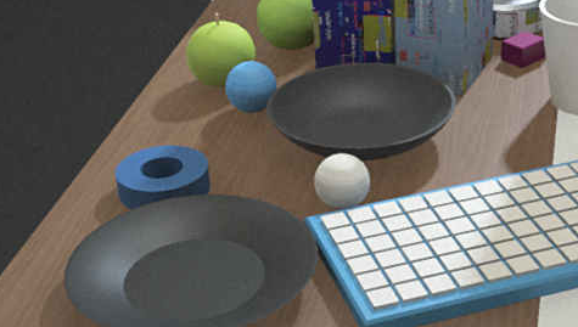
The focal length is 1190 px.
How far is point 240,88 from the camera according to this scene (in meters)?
0.976

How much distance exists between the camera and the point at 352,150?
34.45 inches

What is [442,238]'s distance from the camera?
31.12 inches

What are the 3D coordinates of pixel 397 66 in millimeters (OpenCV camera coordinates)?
(90, -81, 991)

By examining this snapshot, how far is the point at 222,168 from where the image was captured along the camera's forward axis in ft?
3.030

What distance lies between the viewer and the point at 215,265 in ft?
2.628

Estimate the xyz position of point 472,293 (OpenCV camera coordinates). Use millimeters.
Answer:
(114, 81, 737)

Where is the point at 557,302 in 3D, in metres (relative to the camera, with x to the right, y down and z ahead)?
(0.170, 0.088, 0.748)

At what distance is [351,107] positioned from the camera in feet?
3.238

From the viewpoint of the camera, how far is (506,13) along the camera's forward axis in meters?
1.081

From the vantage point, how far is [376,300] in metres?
0.732

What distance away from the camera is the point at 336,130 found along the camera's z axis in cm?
95.6
